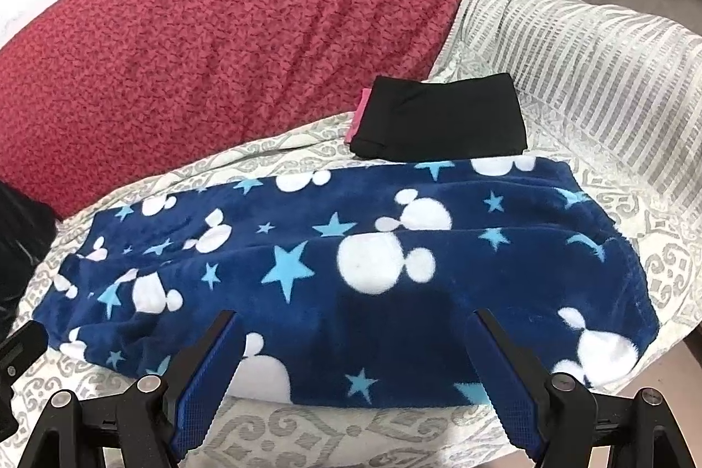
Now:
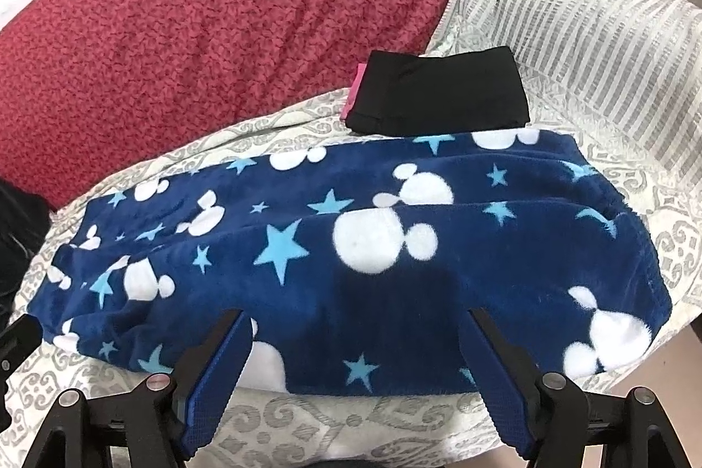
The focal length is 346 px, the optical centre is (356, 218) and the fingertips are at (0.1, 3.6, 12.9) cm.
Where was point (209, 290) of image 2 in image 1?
[217, 305]
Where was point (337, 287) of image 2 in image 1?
[339, 306]
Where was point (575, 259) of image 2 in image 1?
[566, 282]
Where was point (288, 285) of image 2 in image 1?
[294, 303]
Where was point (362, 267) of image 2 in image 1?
[364, 288]
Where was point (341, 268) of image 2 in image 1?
[344, 288]
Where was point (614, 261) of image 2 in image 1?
[603, 283]
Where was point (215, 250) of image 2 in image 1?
[224, 268]
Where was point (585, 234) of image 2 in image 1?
[575, 258]
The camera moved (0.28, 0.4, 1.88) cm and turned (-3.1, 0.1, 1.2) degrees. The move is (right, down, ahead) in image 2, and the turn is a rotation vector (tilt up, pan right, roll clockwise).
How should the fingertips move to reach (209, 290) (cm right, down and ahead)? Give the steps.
Match in image 1: (217, 305)
Lens distortion: small
Corrected for the turn = (217, 305) rotated by (3.1, -0.1, -1.2) degrees = (220, 288)
Disparity in x = 220 - 209 = 11 px
Pixels from centre = 220 - 356 = -136 px
Depth = (focal length * move right - pixels from centre * move ahead) / disparity = (346 * 0.28 - (-136) * 1.88) / 11 = (96.88 - (-255.68)) / 11 = 352.56 / 11 = 32.1 cm
Right of the camera: about -14.8 cm
Down from the camera: about 7.3 cm
Offset = (right, down, depth) - fingertips = (-14.8, 7.3, 32.1) - (0.1, 3.6, 12.9) = (-14.9, 3.7, 19.2) cm
Would the fingertips close on that exact spot? no
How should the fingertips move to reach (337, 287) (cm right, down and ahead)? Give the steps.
Match in image 1: (339, 306)
Lens distortion: small
Corrected for the turn = (339, 306) rotated by (3.1, -0.1, -1.2) degrees = (340, 287)
Disparity in x = 340 - 337 = 3 px, too small to triangulate
Depth: about 27.7 cm
Right of the camera: about -1.6 cm
Down from the camera: about 5.7 cm
Offset = (right, down, depth) - fingertips = (-1.6, 5.7, 27.7) - (0.1, 3.6, 12.9) = (-1.7, 2.1, 14.8) cm
Would the fingertips close on that exact spot? no
